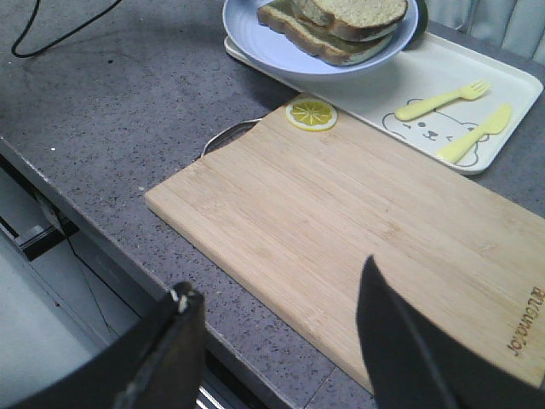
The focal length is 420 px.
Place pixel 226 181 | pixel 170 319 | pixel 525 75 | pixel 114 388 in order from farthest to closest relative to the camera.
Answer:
1. pixel 525 75
2. pixel 226 181
3. pixel 170 319
4. pixel 114 388

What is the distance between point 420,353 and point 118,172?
383 millimetres

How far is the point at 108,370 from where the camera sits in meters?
0.073

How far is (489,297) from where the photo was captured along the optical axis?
1.079 feet

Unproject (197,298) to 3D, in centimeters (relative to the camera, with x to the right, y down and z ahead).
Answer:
(-1.8, 2.6, 10.6)

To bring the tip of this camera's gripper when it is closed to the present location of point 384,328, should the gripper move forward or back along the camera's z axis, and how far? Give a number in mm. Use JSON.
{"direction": "back", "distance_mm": 25}

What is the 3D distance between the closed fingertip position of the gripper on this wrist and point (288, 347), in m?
0.206

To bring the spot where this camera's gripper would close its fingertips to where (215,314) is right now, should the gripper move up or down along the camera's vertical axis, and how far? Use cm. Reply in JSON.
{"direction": "down", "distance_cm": 5.9}

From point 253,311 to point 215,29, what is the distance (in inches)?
17.92

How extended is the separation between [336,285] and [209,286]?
10.0cm

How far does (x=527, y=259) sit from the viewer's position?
359mm

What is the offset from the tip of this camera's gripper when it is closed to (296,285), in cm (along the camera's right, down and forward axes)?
(1.8, 3.8, 20.7)

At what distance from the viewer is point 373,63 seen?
467mm

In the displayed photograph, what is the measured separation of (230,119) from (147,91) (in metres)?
0.110

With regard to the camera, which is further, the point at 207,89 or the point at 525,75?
the point at 525,75

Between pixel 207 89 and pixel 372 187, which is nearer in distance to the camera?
pixel 372 187

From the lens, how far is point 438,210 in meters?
0.389

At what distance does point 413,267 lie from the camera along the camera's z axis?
0.343 meters

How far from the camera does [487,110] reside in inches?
20.91

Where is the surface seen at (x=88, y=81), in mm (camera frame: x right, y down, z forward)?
(-219, -137, 510)

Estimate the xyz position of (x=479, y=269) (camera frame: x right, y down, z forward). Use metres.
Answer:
(0.172, 0.062, 0.347)

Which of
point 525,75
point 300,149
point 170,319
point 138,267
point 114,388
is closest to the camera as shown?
point 114,388

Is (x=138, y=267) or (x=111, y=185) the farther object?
(x=111, y=185)

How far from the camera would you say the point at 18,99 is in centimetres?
47.7

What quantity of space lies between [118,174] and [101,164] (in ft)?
0.078

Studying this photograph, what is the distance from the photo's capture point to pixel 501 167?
465 millimetres

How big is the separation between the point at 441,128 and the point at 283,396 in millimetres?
360
